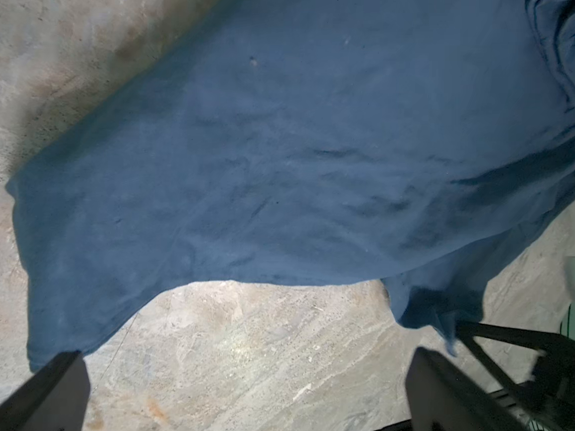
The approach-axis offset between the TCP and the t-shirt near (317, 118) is 5.9in.
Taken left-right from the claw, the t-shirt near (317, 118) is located 1.8in to the right.
